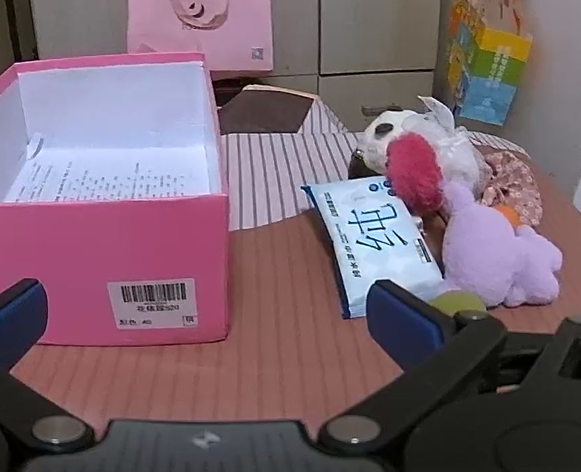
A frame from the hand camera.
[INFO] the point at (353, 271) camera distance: 0.355 m.
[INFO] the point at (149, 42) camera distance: 0.993 m.
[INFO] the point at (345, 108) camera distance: 1.343 m.
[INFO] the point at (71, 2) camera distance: 1.009 m.
